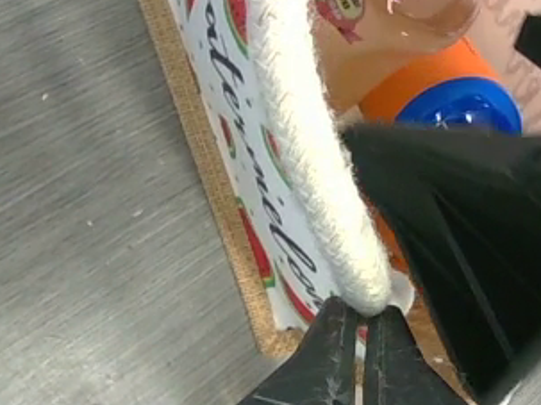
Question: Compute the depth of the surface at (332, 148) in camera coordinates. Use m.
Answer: It's about 0.112 metres away.

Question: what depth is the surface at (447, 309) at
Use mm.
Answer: 160 millimetres, roughly.

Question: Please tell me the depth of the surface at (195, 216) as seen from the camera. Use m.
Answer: It's 0.346 metres away.

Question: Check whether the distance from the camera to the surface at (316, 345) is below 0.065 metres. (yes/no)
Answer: no

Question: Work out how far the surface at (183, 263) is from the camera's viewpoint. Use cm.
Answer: 34.3 centimetres, roughly.

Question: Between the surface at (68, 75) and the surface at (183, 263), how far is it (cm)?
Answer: roughly 9.8 centimetres

